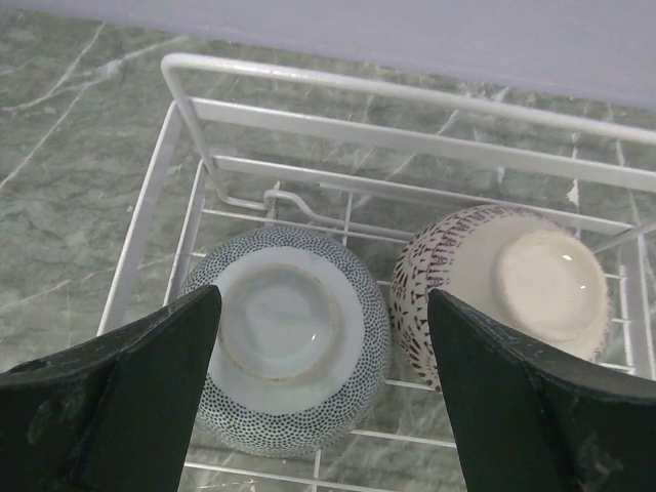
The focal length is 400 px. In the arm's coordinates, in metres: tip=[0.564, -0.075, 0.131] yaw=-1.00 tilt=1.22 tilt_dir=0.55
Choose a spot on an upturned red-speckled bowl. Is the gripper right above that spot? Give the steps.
Upturned red-speckled bowl: at (511, 288)
Where the gripper would land: (328, 305)
Gap right in the picture ≈ 0.077 m
Gap up in the picture ≈ 0.009 m
Picture right, in the arm's axes = (cos(yaw), sin(yaw)) = (cos(-1.00), sin(-1.00)) = (0.540, -0.841)
Picture up, in the arm's axes = (-sin(yaw), cos(yaw)) = (0.841, 0.540)
Move = gap right × picture right + gap up × picture up = 0.077 × (0.540, -0.841) + 0.009 × (0.841, 0.540) = (0.049, -0.060) m
Goal = tip + move = (0.564, -0.075) + (0.049, -0.060) = (0.613, -0.135) m
Distance to move = √(0.049² + (-0.060)²) = 0.077 m
Lined up (within 0.02 m)? 0.077 ≥ 0.02, so no
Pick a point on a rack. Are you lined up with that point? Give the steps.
Rack: at (308, 77)
Where the gripper would land: (328, 305)
Gap right in the picture ≈ -0.011 m
Gap up in the picture ≈ 0.076 m
Picture right, in the arm's axes = (cos(yaw), sin(yaw)) = (cos(-1.00), sin(-1.00)) = (0.540, -0.841)
Picture up, in the arm's axes = (-sin(yaw), cos(yaw)) = (0.841, 0.540)
Move = gap right × picture right + gap up × picture up = -0.011 × (0.540, -0.841) + 0.076 × (0.841, 0.540) = (0.058, 0.050) m
Goal = tip + move = (0.564, -0.075) + (0.058, 0.050) = (0.622, -0.025) m
Distance to move = √(0.058² + 0.050²) = 0.077 m
Lined up (within 0.02 m)? 0.077 ≥ 0.02, so no
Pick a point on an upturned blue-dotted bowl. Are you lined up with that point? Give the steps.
Upturned blue-dotted bowl: at (281, 355)
Where the gripper would land: (328, 305)
Gap right in the picture ≈ -0.018 m
Gap up in the picture ≈ -0.019 m
Picture right, in the arm's axes = (cos(yaw), sin(yaw)) = (cos(-1.00), sin(-1.00)) = (0.540, -0.841)
Picture up, in the arm's axes = (-sin(yaw), cos(yaw)) = (0.841, 0.540)
Move = gap right × picture right + gap up × picture up = -0.018 × (0.540, -0.841) + (-0.019) × (0.841, 0.540) = (-0.026, 0.005) m
Goal = tip + move = (0.564, -0.075) + (-0.026, 0.005) = (0.538, -0.070) m
Distance to move = √((-0.026)² + 0.005²) = 0.026 m
Lined up (within 0.02 m)? 0.026 ≥ 0.02, so no
